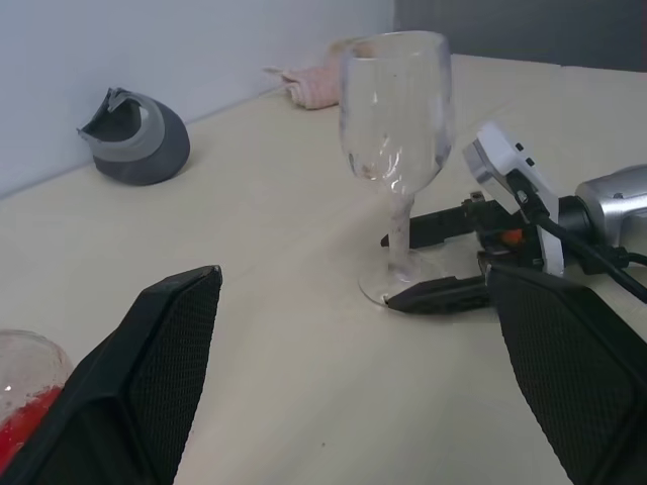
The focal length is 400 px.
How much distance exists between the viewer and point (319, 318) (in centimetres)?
28.9

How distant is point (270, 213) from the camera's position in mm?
403

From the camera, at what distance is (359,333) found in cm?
27.3

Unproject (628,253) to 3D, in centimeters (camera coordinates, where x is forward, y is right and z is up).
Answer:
(24.7, 19.1, -0.6)

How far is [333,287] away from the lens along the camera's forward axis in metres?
0.311

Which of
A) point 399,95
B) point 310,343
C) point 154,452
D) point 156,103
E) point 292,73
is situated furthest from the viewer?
point 292,73

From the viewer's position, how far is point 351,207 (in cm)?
39.4

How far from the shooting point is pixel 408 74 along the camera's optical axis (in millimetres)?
192

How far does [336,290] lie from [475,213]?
117 millimetres

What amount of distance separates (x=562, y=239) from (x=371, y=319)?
130mm

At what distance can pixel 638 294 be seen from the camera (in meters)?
0.218

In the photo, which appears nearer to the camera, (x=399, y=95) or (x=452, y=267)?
(x=399, y=95)

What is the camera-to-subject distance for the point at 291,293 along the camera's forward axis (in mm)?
311

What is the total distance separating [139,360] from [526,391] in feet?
0.254

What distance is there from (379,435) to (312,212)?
0.751 ft

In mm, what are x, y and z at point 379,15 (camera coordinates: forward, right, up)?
(847, 118, 494)

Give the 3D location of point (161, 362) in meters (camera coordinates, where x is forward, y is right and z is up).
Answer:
(0.067, -0.028, -0.020)

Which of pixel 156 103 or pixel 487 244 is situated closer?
pixel 487 244

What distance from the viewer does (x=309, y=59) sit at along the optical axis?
75.2 centimetres

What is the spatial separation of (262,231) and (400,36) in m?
0.222

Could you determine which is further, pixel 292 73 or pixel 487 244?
pixel 292 73

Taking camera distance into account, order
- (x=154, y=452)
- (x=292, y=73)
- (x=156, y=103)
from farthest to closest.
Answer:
(x=292, y=73) → (x=156, y=103) → (x=154, y=452)

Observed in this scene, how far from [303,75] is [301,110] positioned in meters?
0.072
